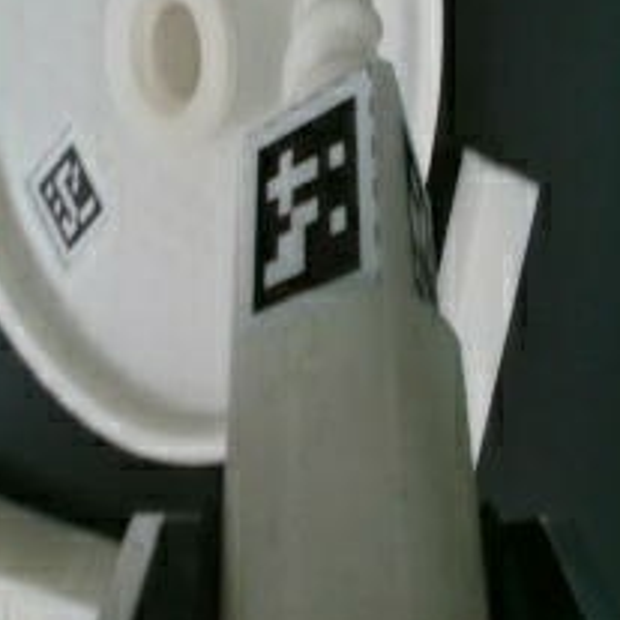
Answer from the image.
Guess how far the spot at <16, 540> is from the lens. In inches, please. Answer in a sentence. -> The z-distance from the camera to the spot at <16, 540> is 8.5 in.
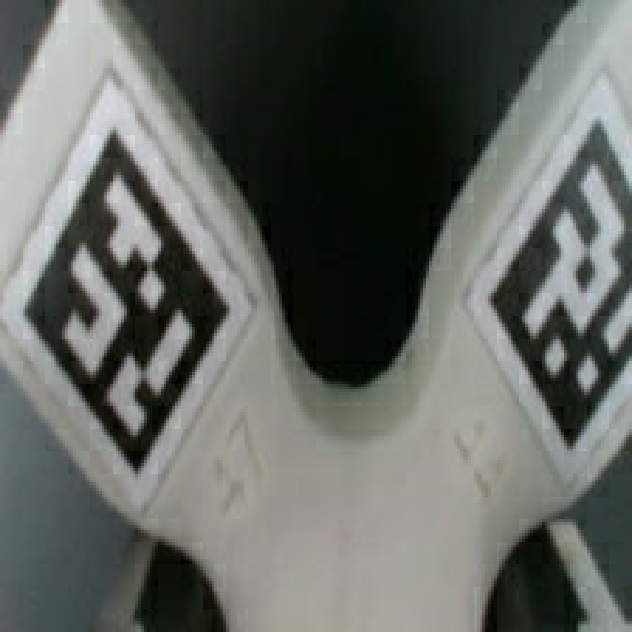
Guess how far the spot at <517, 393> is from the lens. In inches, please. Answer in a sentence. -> The z-distance from the camera to the spot at <517, 393> is 2.6 in.
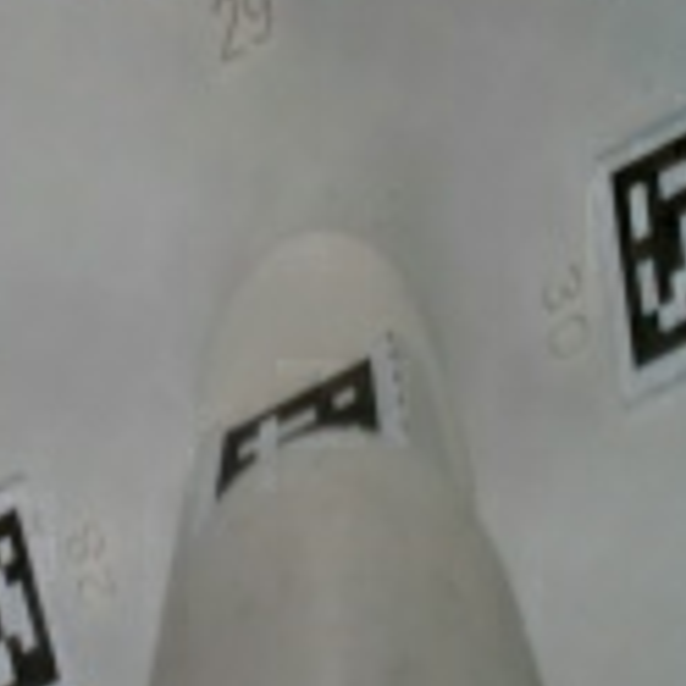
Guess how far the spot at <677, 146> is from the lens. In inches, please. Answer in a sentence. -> The z-distance from the camera to the spot at <677, 146> is 5.8 in.
